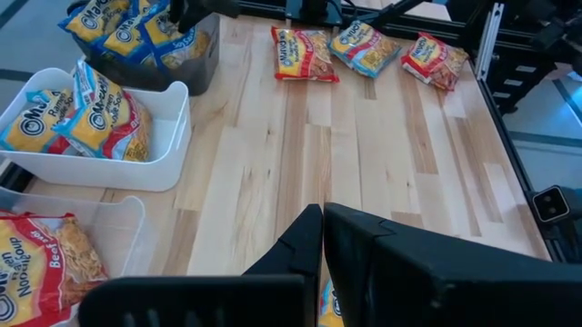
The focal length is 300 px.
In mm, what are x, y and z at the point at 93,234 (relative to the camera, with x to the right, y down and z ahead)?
(-246, 84, 358)

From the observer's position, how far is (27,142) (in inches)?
13.07

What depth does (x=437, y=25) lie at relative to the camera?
2.274ft

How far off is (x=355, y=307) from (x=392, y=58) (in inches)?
25.21

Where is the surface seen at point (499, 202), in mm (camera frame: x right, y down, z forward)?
(325, 56, 460)

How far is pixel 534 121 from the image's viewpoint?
2037 millimetres

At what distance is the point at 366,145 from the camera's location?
492mm

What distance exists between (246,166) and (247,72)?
21.3 cm

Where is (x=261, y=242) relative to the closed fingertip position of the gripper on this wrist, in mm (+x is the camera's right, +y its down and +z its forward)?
(-52, 80, 270)

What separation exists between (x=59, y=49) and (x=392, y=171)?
1.974 m

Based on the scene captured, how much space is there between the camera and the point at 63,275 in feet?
0.907

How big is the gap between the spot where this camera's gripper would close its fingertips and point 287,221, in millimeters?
297

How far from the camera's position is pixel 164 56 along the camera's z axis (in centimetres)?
44.4

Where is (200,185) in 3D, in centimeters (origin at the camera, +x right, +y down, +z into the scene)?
(-13.1, 2.7, 41.4)

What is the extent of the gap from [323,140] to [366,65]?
0.196 m

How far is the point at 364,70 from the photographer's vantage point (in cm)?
56.9

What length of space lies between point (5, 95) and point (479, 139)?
1.950 m

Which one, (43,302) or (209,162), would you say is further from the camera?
(209,162)

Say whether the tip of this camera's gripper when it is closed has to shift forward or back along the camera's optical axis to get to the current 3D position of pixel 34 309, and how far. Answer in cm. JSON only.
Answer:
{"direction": "forward", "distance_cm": 13.4}

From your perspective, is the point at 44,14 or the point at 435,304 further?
the point at 44,14

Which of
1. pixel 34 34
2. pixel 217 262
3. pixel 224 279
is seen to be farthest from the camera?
pixel 34 34

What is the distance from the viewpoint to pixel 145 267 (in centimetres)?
34.6

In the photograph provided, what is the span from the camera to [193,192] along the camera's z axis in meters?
0.407

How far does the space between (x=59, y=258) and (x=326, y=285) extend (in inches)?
10.80

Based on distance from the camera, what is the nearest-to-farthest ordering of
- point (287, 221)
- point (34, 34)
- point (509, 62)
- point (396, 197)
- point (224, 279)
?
point (224, 279)
point (287, 221)
point (396, 197)
point (509, 62)
point (34, 34)

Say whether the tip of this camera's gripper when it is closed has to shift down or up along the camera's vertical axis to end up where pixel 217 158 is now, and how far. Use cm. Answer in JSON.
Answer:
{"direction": "up", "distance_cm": 3.1}
